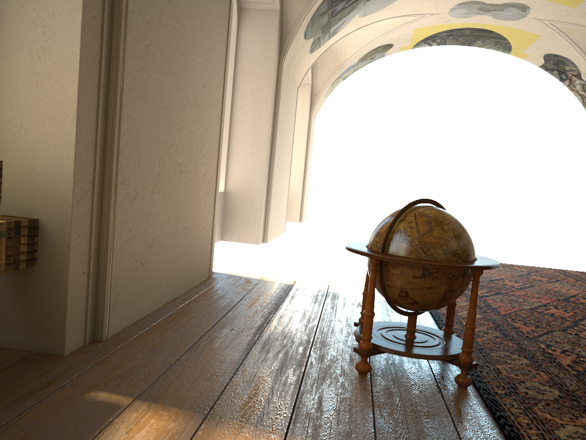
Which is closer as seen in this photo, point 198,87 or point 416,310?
point 416,310

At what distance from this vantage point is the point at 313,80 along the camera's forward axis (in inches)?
751

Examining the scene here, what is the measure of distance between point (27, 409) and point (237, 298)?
338 centimetres

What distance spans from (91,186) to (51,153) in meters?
0.40

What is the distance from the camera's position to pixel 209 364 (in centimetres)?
398

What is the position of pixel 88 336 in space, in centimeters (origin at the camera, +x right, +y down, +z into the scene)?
(-169, 87, 418)

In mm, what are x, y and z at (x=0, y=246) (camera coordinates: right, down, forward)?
(-1973, 107, 3426)

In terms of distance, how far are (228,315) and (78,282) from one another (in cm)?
184

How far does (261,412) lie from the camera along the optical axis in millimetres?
3228

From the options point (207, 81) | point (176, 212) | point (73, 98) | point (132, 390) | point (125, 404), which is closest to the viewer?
point (125, 404)

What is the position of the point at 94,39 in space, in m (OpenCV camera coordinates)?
(-1.50, -1.45, 3.85)

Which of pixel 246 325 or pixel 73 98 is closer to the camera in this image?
pixel 73 98

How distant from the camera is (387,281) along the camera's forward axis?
408 centimetres

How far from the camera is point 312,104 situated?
19386mm

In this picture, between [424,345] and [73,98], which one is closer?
[73,98]

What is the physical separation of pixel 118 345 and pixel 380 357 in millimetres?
2254

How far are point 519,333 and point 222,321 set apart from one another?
131 inches

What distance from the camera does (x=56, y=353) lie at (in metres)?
3.89

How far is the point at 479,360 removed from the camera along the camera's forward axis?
4632 millimetres

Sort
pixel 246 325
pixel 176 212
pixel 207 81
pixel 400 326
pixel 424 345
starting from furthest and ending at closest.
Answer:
pixel 207 81 → pixel 176 212 → pixel 246 325 → pixel 400 326 → pixel 424 345

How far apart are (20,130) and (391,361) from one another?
352 cm

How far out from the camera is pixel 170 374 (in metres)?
3.71

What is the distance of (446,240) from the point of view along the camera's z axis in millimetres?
3929
